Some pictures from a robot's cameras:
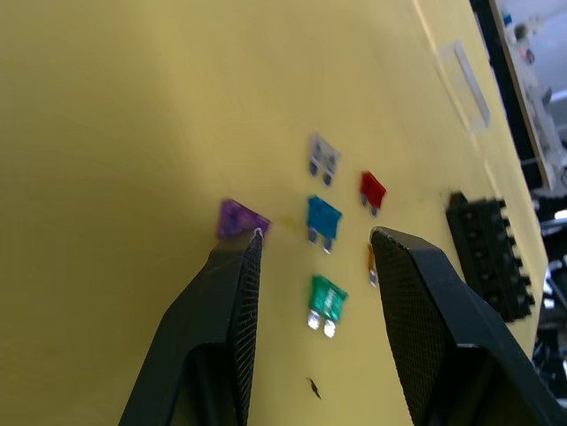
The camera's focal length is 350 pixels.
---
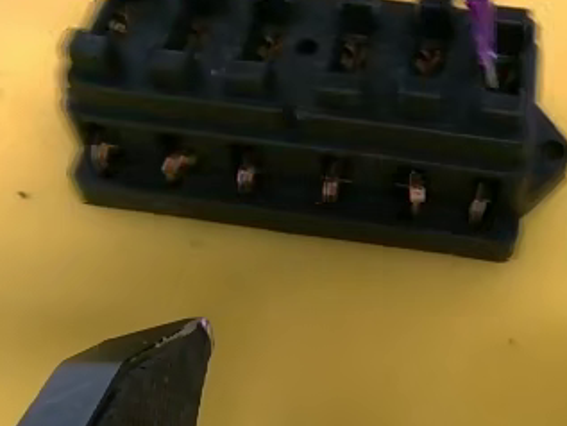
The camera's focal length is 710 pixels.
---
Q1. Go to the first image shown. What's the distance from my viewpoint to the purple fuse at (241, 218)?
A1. Approx. 0.118 meters.

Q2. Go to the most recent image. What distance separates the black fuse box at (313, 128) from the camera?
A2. Approx. 0.129 meters.

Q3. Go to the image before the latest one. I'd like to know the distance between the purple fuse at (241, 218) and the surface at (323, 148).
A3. Approx. 0.070 meters.

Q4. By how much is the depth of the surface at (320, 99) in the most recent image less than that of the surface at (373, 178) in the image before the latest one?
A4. 0.067 meters.

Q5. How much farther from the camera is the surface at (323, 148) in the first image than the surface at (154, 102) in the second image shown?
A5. 0.037 meters.

